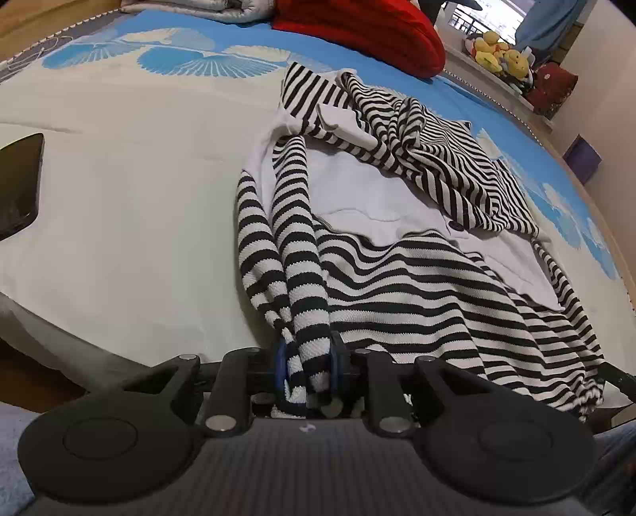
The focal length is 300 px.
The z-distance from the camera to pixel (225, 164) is 0.281 m.
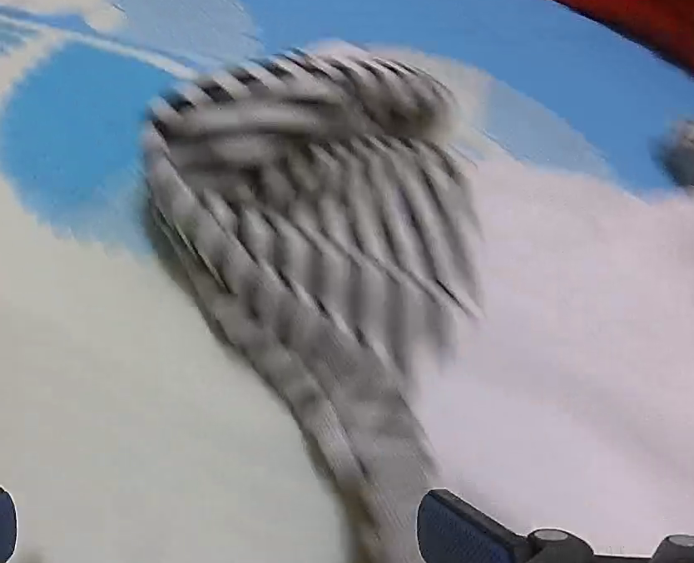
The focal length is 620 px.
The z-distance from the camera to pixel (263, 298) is 0.240 m.
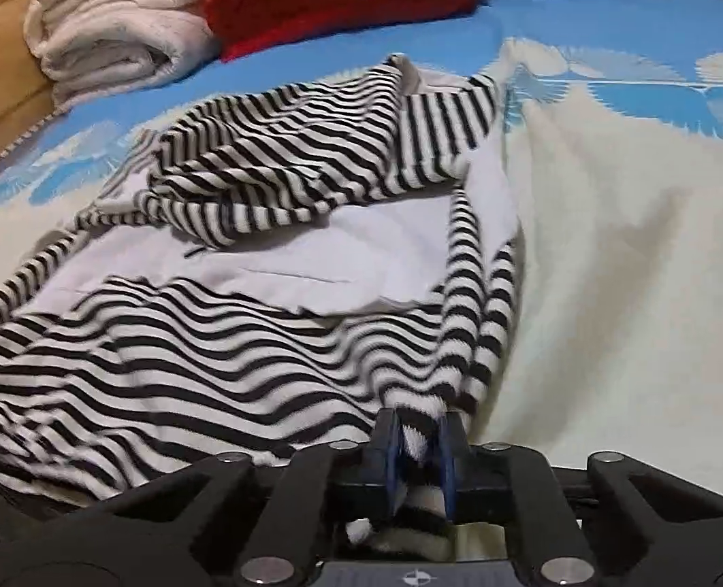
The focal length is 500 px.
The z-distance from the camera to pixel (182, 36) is 1.007 m.
